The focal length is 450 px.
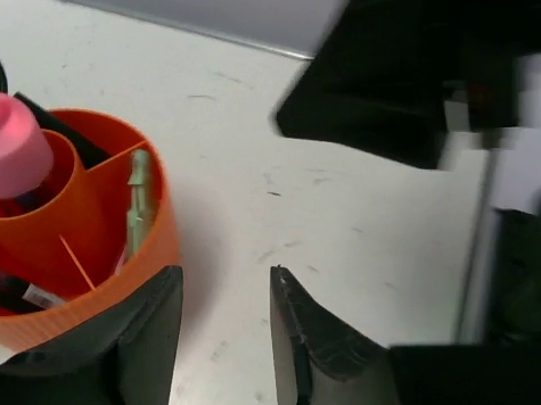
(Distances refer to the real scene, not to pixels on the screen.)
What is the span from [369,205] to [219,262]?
0.428ft

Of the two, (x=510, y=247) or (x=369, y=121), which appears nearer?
(x=369, y=121)

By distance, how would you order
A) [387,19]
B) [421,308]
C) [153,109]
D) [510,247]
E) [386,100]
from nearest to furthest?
[387,19], [386,100], [421,308], [510,247], [153,109]

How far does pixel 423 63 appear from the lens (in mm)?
148

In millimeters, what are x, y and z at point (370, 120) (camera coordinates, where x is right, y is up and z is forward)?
(38, 32, 177)

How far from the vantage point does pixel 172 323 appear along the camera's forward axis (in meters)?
0.13

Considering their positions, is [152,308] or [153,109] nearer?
[152,308]

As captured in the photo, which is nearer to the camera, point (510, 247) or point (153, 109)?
point (510, 247)

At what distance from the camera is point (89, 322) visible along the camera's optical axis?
0.09m

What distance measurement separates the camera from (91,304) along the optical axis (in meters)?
0.22

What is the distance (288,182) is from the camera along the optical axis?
1.239 feet

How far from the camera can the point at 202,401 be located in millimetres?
274

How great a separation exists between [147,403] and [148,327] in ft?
0.06

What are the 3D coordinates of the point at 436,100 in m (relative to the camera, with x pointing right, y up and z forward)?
(0.055, 0.034, 0.154)

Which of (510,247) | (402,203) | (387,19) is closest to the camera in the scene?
(387,19)

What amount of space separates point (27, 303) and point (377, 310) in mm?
225

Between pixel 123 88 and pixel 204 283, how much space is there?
0.761 ft

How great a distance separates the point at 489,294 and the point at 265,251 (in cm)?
15.9

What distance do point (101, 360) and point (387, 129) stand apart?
0.14 meters

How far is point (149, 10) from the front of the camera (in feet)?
1.88

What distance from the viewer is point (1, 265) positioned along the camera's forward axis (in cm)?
24.7

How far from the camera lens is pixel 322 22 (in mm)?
500

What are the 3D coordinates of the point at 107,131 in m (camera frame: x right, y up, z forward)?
(-0.110, 0.048, 0.298)
